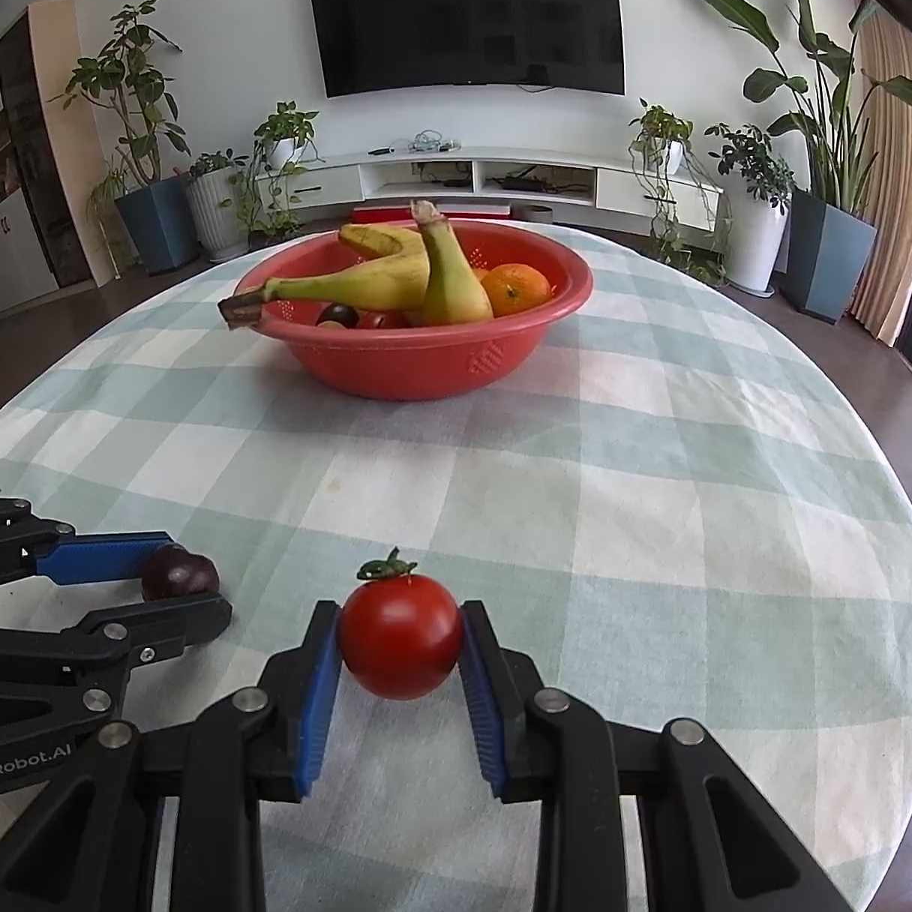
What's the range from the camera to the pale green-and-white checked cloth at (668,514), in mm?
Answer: 163 millimeters.
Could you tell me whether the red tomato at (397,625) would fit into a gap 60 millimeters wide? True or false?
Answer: True.
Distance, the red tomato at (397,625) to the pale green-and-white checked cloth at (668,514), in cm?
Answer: 12.8 centimeters.
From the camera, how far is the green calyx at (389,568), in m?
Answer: 0.114 meters.
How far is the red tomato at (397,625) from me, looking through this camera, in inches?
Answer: 4.0 inches.
